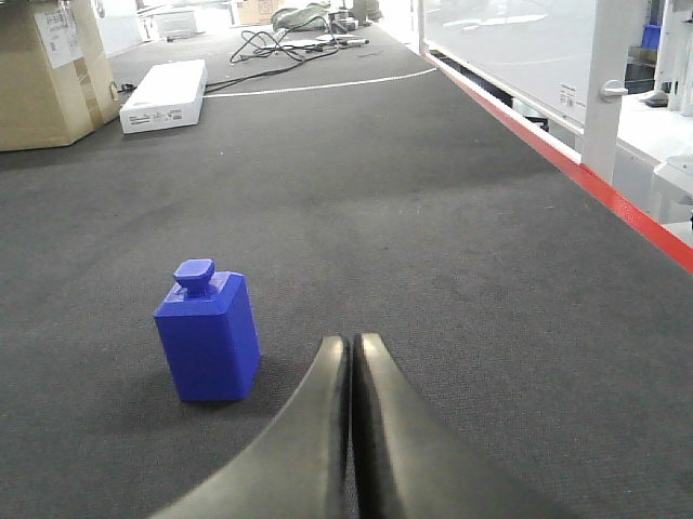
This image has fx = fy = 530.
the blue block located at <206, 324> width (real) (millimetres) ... 58
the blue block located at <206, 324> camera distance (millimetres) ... 320
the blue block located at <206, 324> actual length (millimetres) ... 92
